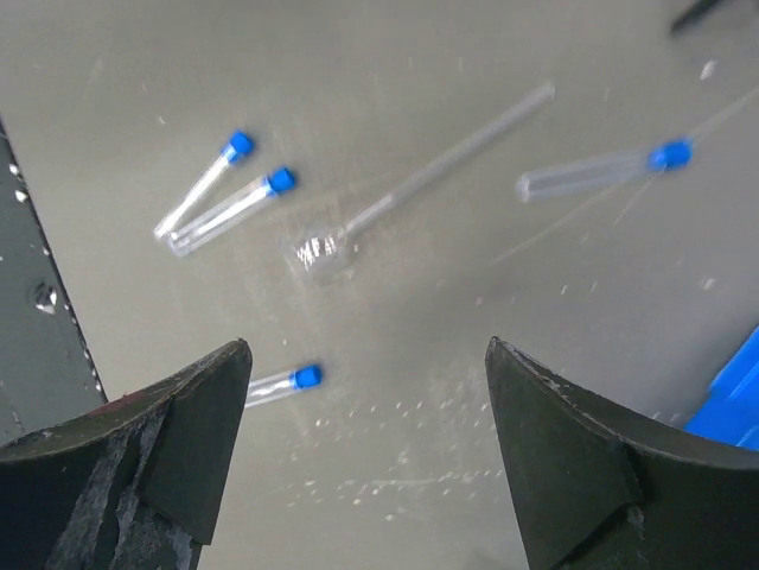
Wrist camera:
the small vial @ column 256, row 195 distance from viewpoint: 11 inches
viewer distance to the blue-capped test tube @ column 620, row 166: 10 inches
